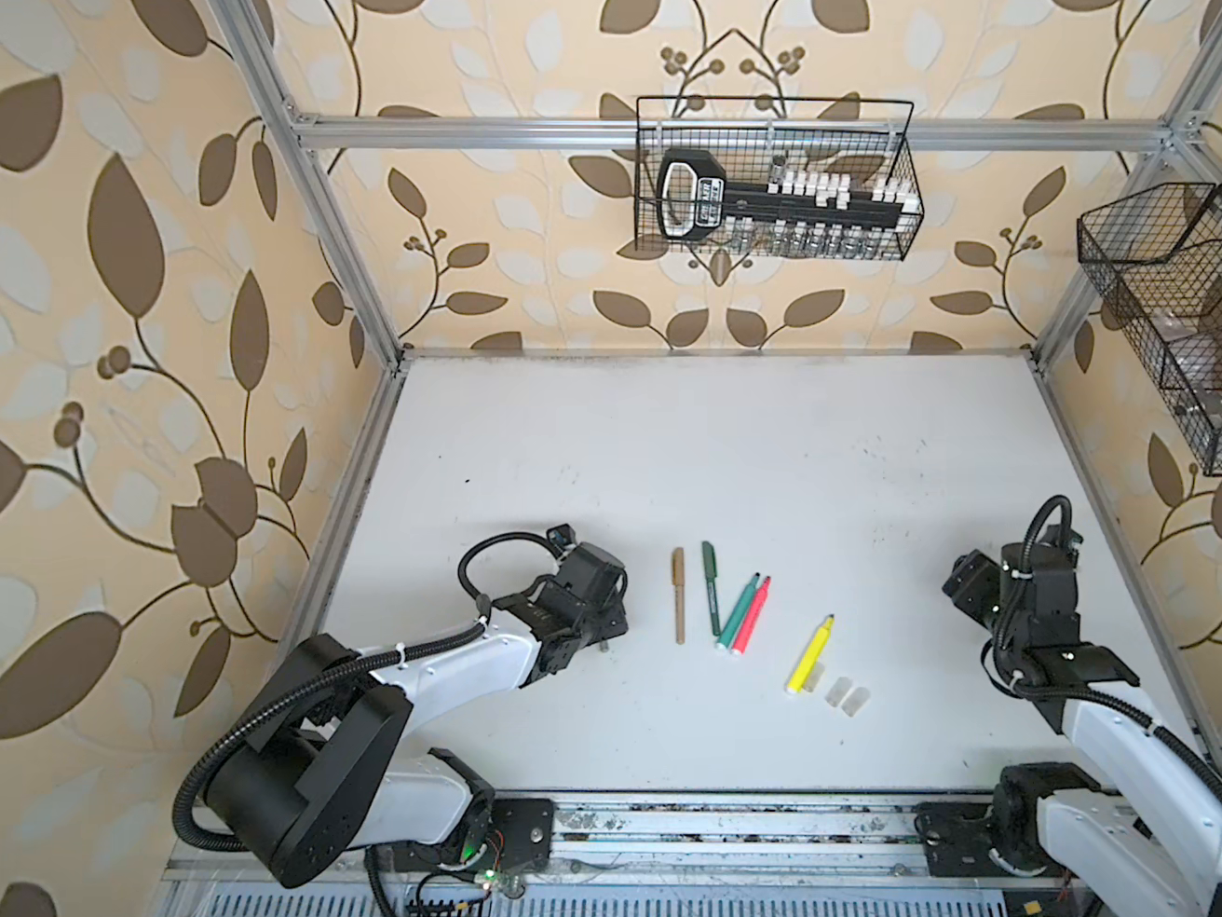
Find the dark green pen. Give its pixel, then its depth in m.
(709, 560), 0.966 m
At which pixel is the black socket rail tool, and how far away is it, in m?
(696, 199), 0.852 m
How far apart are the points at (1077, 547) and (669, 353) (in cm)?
73.3
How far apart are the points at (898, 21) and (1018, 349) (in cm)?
65.4
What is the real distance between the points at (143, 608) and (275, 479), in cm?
25.5
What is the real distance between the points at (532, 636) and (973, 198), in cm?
87.8
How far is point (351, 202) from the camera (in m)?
1.042
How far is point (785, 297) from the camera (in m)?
1.178
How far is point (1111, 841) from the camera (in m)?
0.570
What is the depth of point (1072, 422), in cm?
118.2
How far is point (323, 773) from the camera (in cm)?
42.9
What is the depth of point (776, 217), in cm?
86.7
